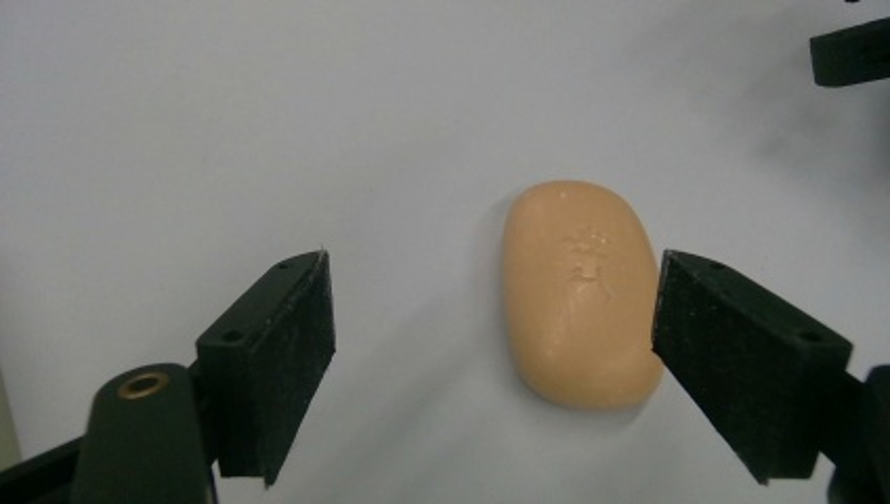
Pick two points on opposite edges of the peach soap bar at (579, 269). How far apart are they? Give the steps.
Actual span ≈ 8.6 cm
Edges: (575, 182), (586, 409)
Span in the image = √((586 − 575)² + (409 − 182)²) = 227 px
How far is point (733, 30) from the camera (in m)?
0.284
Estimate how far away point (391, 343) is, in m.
0.167
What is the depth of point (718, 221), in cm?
20.4
